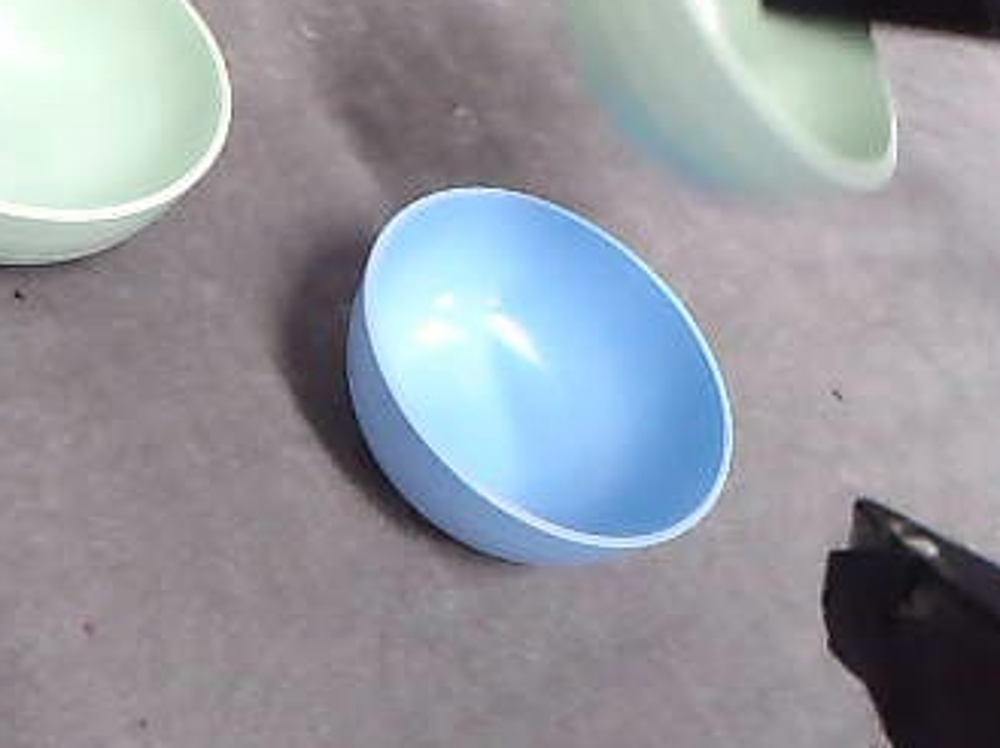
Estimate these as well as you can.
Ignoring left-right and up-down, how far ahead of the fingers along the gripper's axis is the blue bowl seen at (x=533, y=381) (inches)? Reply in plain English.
The fingertips would draw even with the blue bowl seen at (x=533, y=381) after a forward move of 13.5in.

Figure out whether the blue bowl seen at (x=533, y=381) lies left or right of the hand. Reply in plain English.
With the gripper as reference, the blue bowl seen at (x=533, y=381) sits to the right.

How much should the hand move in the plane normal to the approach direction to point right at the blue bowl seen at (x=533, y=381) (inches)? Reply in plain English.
To center the blue bowl seen at (x=533, y=381) on the tool axis, the gripper moves 2.2in to the right and 5.5in down.

